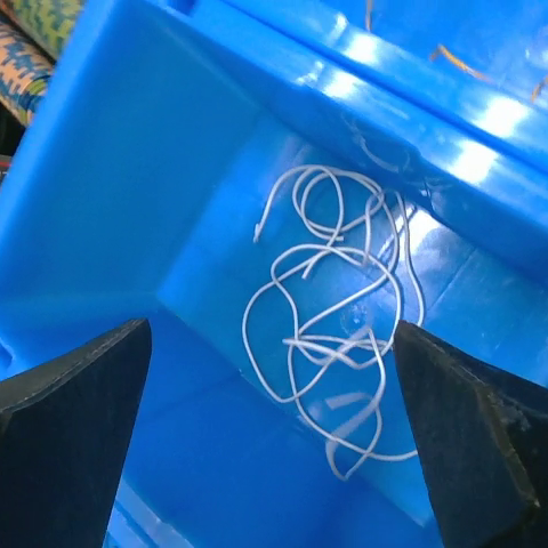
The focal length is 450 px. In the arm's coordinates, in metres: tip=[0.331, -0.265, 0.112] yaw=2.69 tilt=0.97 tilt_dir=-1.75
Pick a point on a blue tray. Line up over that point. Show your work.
Blue tray: at (150, 160)
Spot straight below the gripper: (334, 319)
Offset right in the picture ≈ -0.069 m
Offset up in the picture ≈ 0.072 m
Picture right, in the arm's axes = (cos(yaw), sin(yaw)) = (cos(2.69), sin(2.69)) = (-0.900, 0.436)
Picture up, in the arm's axes = (-sin(yaw), cos(yaw)) = (-0.436, -0.900)
Move = offset right * picture right + offset up * picture up = -0.069 * (-0.900, 0.436) + 0.072 * (-0.436, -0.900) = (0.031, -0.095) m
Target = tip + move = (0.331, -0.265) + (0.031, -0.095) = (0.362, -0.360) m
Distance to move = sqrt(0.031^2 + (-0.095)^2) = 0.100 m
Lined up to begin with (within 0.02 m)? 0.100 >= 0.02, so no
